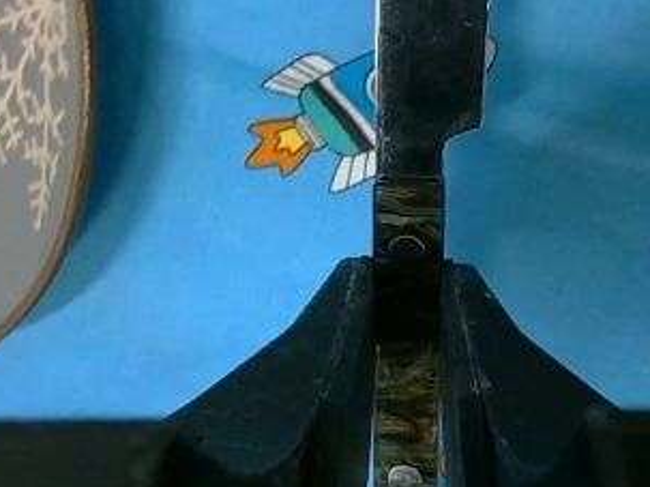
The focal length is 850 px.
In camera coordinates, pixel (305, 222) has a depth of 0.178 m.
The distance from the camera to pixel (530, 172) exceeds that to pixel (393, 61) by 0.028 m.
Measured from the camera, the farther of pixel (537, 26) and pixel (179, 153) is pixel (179, 153).
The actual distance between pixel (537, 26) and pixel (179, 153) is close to 0.081 m.
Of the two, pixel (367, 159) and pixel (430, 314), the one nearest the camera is pixel (430, 314).
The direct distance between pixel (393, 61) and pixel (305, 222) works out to 0.059 m.
